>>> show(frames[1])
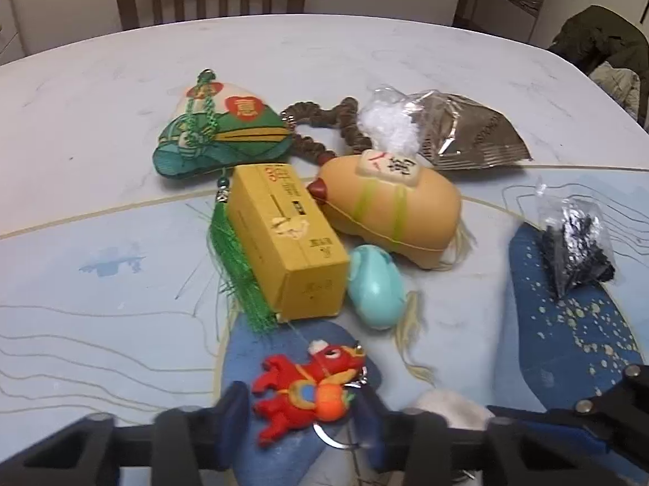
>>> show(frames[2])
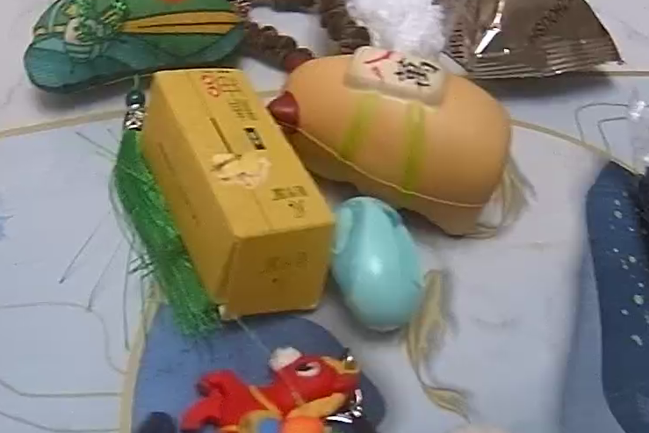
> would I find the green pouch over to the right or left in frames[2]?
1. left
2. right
1
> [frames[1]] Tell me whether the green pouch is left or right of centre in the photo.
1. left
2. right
1
